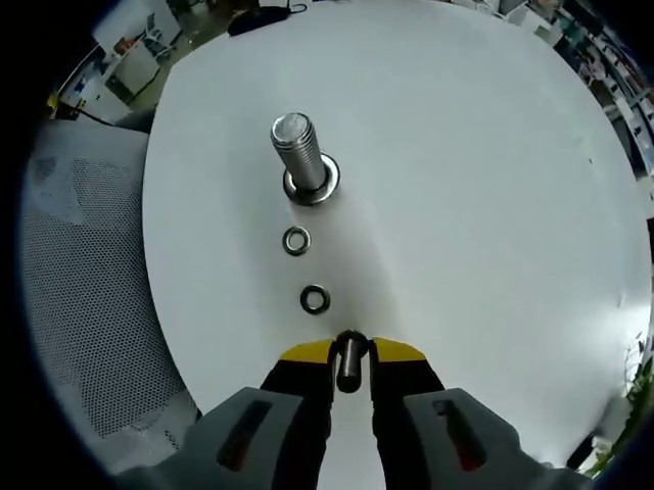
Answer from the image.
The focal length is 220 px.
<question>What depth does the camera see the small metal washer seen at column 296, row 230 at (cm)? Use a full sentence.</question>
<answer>The photo places the small metal washer seen at column 296, row 230 at a depth of 14.1 centimetres.</answer>
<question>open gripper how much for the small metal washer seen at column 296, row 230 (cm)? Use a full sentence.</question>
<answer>The estimated width of the small metal washer seen at column 296, row 230 is 1.9 centimetres.</answer>
